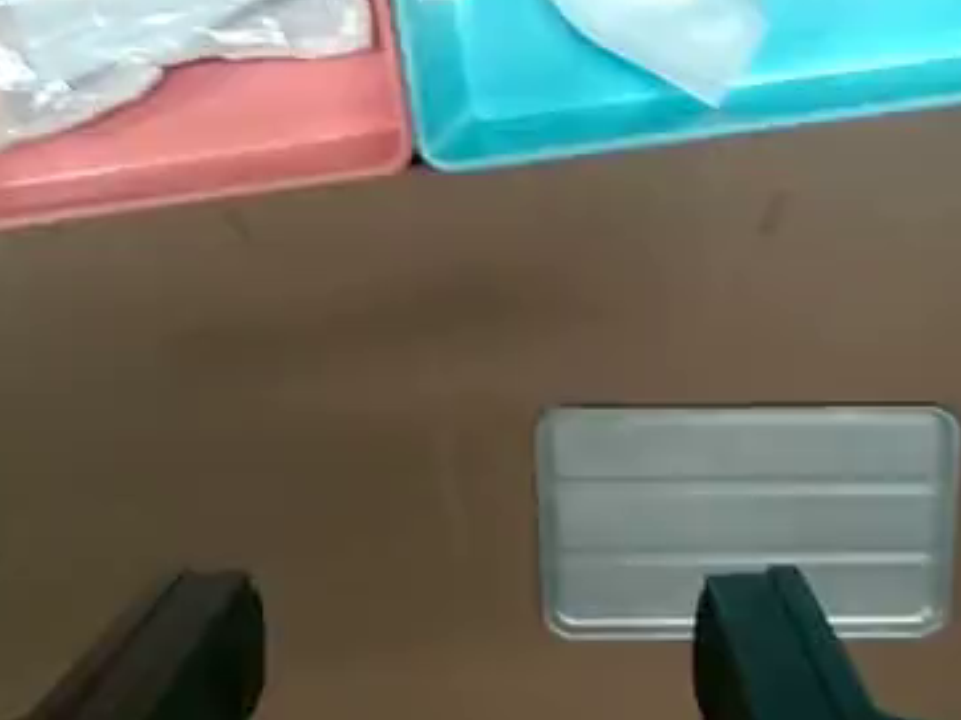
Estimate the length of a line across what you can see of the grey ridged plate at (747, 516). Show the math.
Physical span ≈ 24.1 cm
Edges: (537, 523), (957, 523)
Span in the image = 957 - 537 = 420 px
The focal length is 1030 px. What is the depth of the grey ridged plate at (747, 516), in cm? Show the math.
Depth = focal length × physical span / span in the image = 1030 × 24.1 / 420 = 59.1 cm
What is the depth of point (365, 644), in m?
0.631
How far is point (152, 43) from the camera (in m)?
0.524
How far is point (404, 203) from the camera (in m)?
0.561
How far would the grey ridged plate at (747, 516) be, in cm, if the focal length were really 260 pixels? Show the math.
Depth = focal length × physical span / span in the image = 260 × 24.1 / 420 = 14.9 cm
